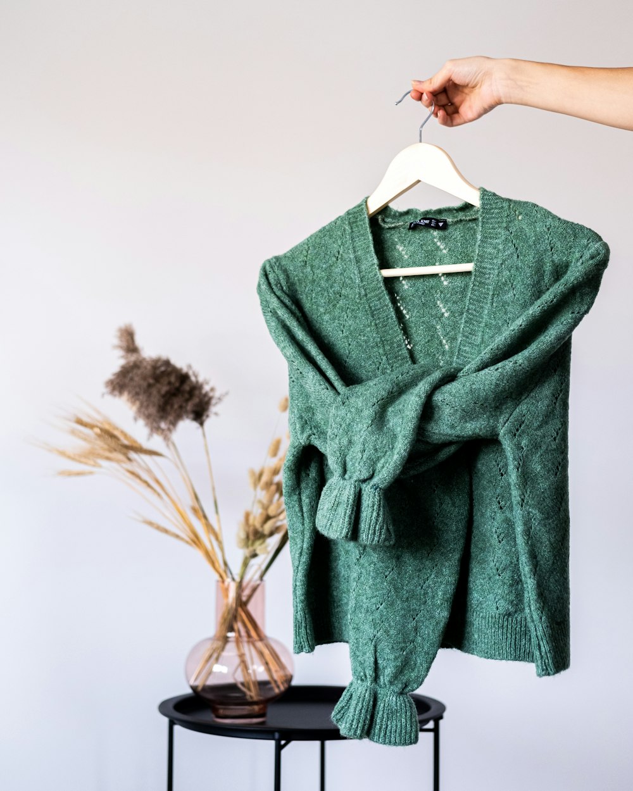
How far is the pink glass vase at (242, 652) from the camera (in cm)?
181.3
